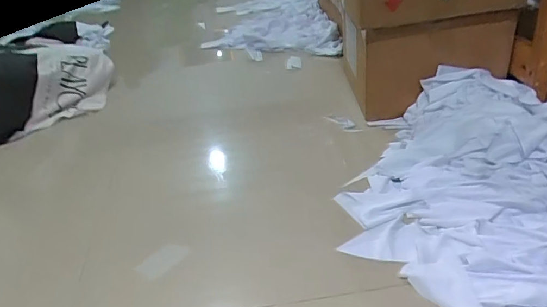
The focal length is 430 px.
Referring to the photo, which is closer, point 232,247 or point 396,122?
point 396,122

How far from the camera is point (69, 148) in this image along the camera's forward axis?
1.230 m

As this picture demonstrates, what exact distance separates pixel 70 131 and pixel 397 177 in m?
0.881

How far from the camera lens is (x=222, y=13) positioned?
206.5 centimetres

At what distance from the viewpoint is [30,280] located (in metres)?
1.370

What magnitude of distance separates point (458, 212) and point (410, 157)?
0.193 metres

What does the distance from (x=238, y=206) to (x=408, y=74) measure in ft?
2.191

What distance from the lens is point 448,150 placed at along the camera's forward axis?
3.068 ft

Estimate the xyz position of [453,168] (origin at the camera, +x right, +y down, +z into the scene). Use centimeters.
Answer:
(36.5, 3.1, 88.6)

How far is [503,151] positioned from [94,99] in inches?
43.62

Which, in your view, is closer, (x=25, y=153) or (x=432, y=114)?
(x=432, y=114)

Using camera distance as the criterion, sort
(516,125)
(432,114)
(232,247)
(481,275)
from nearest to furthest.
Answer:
(481,275)
(516,125)
(432,114)
(232,247)

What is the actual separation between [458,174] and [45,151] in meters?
1.079

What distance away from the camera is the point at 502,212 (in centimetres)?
75.4

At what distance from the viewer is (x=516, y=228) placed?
72.6 cm

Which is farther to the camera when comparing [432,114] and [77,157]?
[77,157]

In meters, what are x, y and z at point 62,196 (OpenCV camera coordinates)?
(-0.641, 0.131, 1.308)

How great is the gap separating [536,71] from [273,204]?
0.777 meters

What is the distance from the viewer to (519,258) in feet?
2.188

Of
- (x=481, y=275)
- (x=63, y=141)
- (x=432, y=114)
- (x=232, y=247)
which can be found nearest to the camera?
(x=481, y=275)

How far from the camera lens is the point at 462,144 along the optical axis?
93.7 centimetres

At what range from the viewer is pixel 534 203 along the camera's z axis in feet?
2.486

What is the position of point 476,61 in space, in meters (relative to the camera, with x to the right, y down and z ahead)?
(0.531, -0.241, 1.144)
